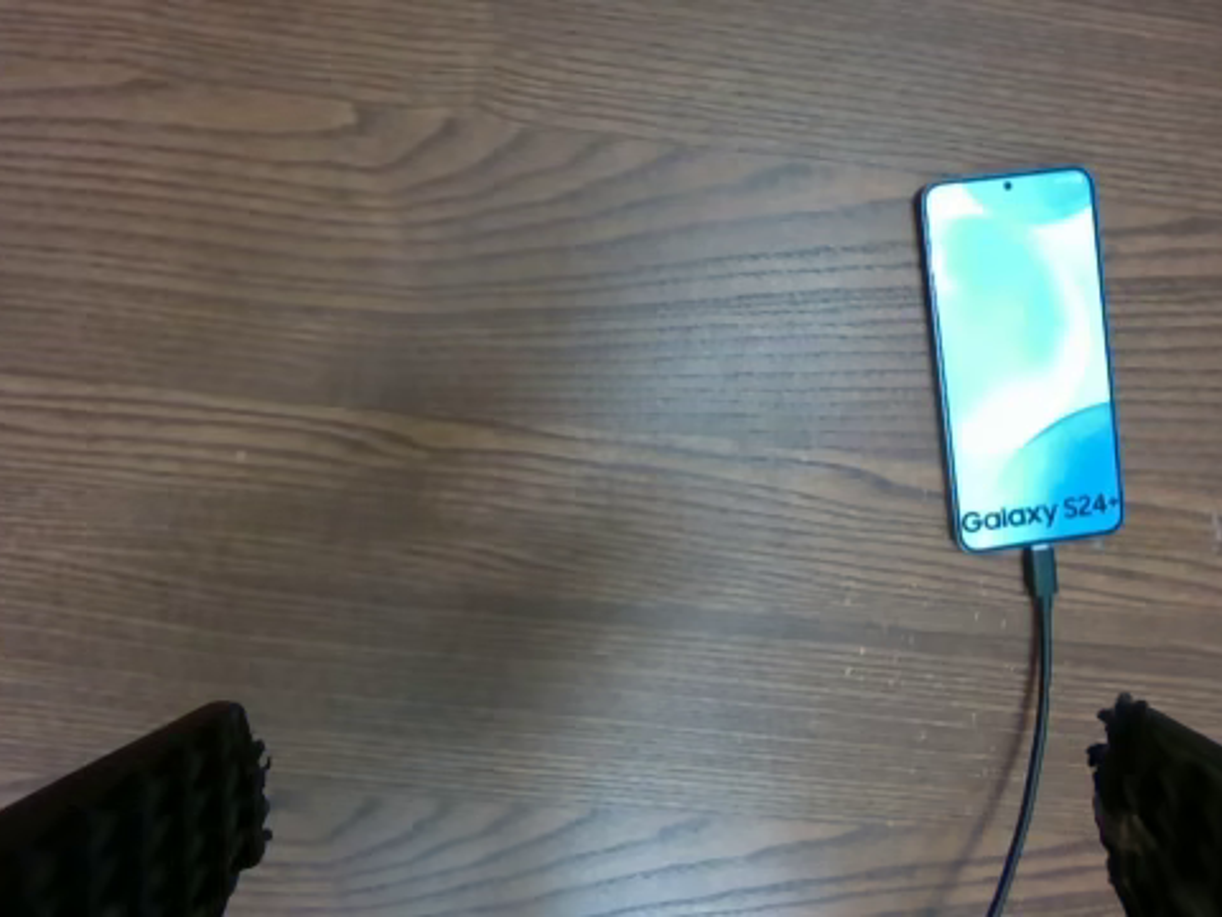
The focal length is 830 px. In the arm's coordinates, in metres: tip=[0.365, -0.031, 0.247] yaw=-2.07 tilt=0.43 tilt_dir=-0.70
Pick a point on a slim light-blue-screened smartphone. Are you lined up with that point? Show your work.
Slim light-blue-screened smartphone: at (1009, 225)
Where the gripper would land: (599, 516)
Error right in the picture ≈ 0.168 m
Error up in the picture ≈ 0.124 m
Picture right, in the arm's axes = (cos(yaw), sin(yaw)) = (cos(-2.07), sin(-2.07)) = (-0.479, -0.878)
Picture up, in the arm's axes = (-sin(yaw), cos(yaw)) = (0.878, -0.479)
Move = error right × picture right + error up × picture up = 0.168 × (-0.479, -0.878) + 0.124 × (0.878, -0.479) = (0.028, -0.207) m
Goal = tip + move = (0.365, -0.031) + (0.028, -0.207) = (0.393, -0.238) m
Distance to move = √(0.028² + (-0.207)²) = 0.209 m
Lined up (within 0.02 m)? 0.209 ≥ 0.02, so no
